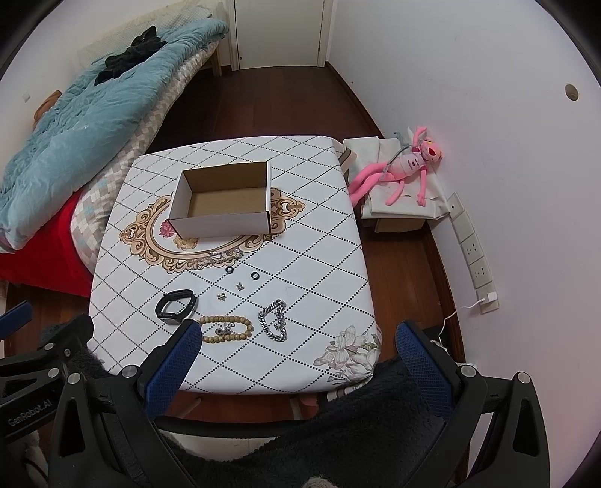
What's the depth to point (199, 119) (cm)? about 128.0 cm
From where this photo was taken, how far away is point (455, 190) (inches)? about 26.7 in
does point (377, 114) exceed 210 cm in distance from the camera nope
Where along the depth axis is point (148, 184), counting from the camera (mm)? about 463 mm
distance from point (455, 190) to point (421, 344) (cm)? about 83.3 cm
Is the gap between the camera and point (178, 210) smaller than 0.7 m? yep
